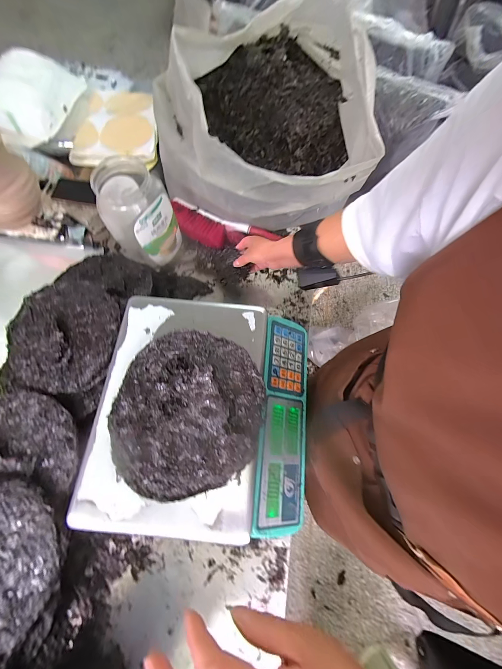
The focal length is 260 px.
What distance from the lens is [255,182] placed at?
1.797 feet

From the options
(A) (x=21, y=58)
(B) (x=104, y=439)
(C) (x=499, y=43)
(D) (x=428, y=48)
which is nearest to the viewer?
(B) (x=104, y=439)

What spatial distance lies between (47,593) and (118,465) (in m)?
0.215

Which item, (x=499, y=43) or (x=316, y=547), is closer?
(x=316, y=547)

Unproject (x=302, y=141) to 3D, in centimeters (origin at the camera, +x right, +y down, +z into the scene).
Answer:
(13.2, -49.3, 66.9)

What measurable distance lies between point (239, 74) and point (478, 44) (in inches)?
60.58

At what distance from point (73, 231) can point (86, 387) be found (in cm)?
48.8

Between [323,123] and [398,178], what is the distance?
21.67 inches

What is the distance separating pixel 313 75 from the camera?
0.718m

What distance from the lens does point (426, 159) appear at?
24.2 centimetres

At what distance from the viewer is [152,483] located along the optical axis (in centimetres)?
32.9

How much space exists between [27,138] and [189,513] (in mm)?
1173

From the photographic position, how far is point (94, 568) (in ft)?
1.535

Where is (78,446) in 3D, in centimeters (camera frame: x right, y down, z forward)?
(-28.2, 18.4, 43.0)

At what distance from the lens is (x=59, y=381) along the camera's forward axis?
17.96 inches

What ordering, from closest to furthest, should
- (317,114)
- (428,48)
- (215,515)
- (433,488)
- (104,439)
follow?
(433,488) → (215,515) → (104,439) → (317,114) → (428,48)

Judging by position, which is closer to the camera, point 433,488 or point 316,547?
point 433,488

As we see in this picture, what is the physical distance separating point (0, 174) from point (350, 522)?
3.480ft

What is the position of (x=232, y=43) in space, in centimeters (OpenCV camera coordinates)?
(-5.0, -77.5, 69.7)

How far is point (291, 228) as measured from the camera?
2.396ft

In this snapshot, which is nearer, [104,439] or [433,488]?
[433,488]

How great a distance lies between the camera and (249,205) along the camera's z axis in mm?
627

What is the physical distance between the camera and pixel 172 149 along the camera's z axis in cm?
56.9
